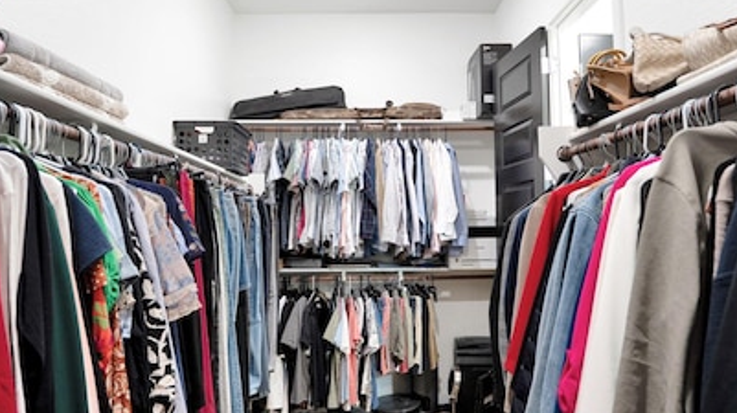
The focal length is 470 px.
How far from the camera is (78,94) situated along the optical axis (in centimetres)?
140

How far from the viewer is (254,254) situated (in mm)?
2253

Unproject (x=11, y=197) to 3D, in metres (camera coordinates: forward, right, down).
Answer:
(0.71, -0.53, -0.01)

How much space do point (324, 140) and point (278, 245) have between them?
0.76 meters

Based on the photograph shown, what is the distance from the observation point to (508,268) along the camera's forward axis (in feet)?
4.63

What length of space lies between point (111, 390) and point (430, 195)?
98.5 inches

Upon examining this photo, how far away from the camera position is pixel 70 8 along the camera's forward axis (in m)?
1.82

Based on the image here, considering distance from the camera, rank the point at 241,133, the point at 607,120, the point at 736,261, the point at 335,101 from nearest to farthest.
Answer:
the point at 736,261 < the point at 607,120 < the point at 241,133 < the point at 335,101

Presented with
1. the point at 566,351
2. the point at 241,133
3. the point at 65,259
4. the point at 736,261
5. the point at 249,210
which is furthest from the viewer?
the point at 241,133

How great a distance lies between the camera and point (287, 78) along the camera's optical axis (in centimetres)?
375

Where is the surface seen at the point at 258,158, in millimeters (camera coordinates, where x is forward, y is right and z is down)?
(3234, -748, -310)

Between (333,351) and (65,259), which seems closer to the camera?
(65,259)

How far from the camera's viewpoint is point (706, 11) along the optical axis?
1516 millimetres

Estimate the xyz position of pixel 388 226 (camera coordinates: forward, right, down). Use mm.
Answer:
(3063, 131, 144)

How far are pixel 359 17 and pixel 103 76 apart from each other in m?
2.26

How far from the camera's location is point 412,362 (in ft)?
9.87

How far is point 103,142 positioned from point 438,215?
2156 mm

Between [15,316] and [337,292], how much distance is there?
2.51 meters

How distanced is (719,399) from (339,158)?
8.94 feet

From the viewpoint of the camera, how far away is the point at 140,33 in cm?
233

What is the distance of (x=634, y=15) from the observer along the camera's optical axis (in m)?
1.91

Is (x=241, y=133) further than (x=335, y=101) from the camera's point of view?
No

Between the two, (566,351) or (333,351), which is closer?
(566,351)
